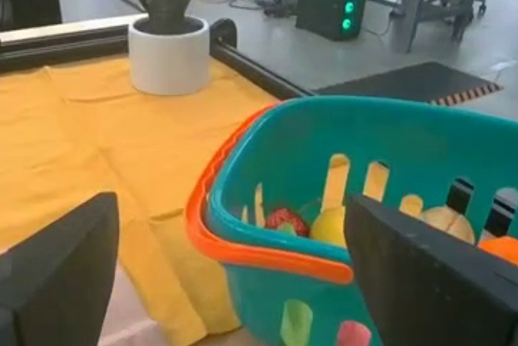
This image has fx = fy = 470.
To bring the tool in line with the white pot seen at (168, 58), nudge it left.
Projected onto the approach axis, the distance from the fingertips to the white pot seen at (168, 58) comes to 17.2 inches.
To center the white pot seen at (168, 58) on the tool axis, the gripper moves 1.5 inches to the left and 1.6 inches down.
